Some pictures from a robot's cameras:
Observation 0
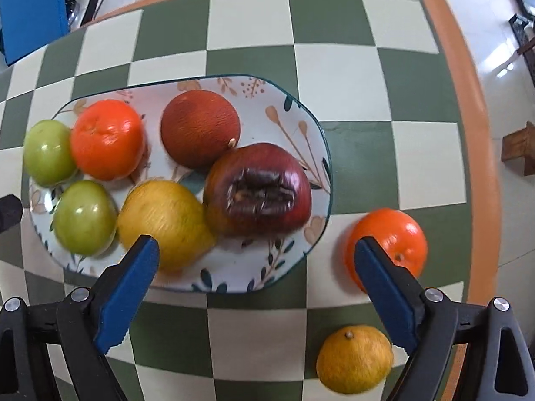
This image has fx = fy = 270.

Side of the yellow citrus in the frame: left.
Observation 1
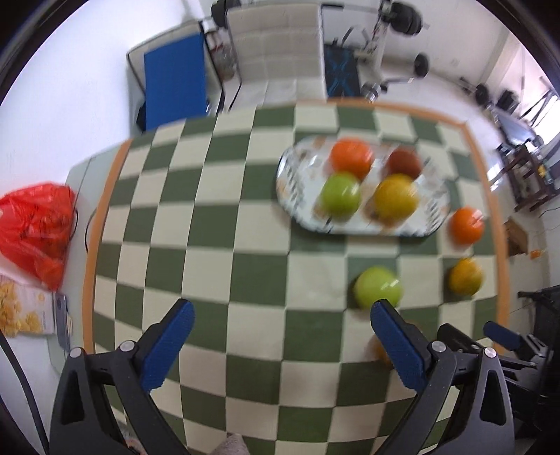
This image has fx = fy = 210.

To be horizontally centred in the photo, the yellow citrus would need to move left.
